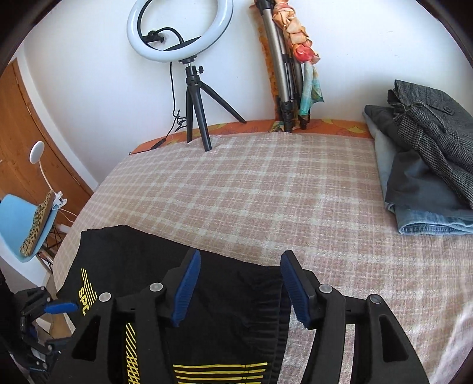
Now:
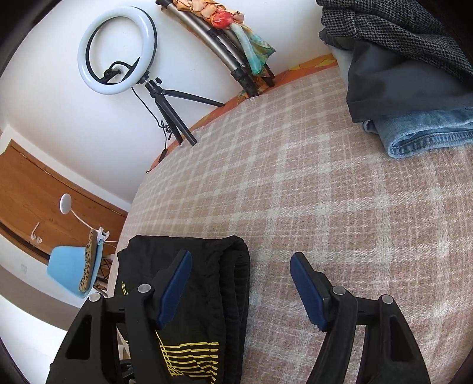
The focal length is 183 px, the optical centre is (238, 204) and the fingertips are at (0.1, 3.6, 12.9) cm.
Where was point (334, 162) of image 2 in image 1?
[361, 224]
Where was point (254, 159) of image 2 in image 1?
[289, 196]
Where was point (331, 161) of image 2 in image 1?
[359, 222]
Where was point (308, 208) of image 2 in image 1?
[341, 254]
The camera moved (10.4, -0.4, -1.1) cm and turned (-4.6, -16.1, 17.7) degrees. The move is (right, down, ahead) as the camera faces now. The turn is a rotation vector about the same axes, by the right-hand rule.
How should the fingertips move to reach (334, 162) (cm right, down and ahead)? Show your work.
In image 1: (361, 224)
Lens distortion: too large to triangulate
Estimated depth: about 14.4 cm
Right of the camera: about 8.6 cm
Down from the camera: about -3.8 cm
From the fingertips = (right, down, depth) - fingertips = (8.6, -3.8, 14.4) - (0.1, 3.6, 12.9) = (8.5, -7.4, 1.5) cm
Between the fingers? no
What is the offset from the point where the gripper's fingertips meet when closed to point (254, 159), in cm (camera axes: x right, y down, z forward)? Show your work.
In image 1: (289, 196)
Lens distortion: small
Without the rotation = (289, 196) rotated by (4.6, 16.1, -17.7) degrees = (343, 153)
Shift in x = 343 - 254 = 89 px
Pixels from centre = 343 - 238 = 105 px
Depth = (focal length * move right - pixels from centre * move ahead) / shift = (183 * 10.4 - 105 * (-1.1)) / 89 = (1903.2 - (-115.5)) / 89 = 2018.7 / 89 = 22.7 cm
Right of the camera: about 2.1 cm
Down from the camera: about -5.7 cm
From the fingertips = (right, down, depth) - fingertips = (2.1, -5.7, 22.7) - (0.1, 3.6, 12.9) = (2.0, -9.3, 9.8) cm
Between the fingers? no
